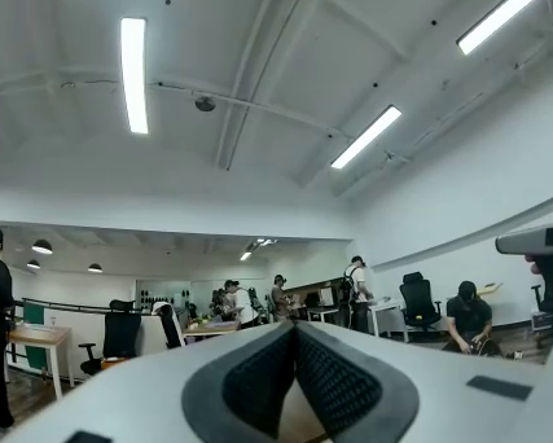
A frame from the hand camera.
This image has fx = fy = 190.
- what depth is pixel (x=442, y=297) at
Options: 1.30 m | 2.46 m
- 2.46 m
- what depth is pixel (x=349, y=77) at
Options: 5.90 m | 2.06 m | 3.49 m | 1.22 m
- 2.06 m
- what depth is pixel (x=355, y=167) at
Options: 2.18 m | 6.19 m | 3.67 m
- 3.67 m
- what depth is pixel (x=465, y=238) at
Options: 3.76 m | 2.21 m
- 2.21 m
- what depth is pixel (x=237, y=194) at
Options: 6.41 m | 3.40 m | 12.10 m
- 3.40 m
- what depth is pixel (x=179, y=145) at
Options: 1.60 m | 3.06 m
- 3.06 m
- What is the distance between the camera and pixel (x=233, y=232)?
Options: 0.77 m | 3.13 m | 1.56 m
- 3.13 m
